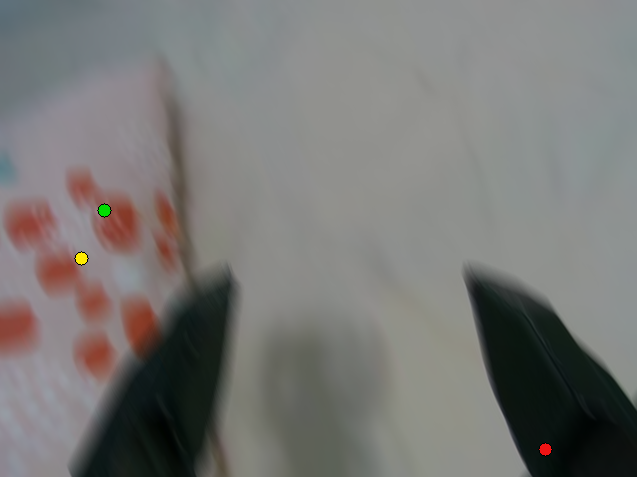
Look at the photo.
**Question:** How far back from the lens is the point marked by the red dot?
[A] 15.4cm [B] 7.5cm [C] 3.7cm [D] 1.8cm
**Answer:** B

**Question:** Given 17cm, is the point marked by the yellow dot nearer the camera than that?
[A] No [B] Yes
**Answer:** A

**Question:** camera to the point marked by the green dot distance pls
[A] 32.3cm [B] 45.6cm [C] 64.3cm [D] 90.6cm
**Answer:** A

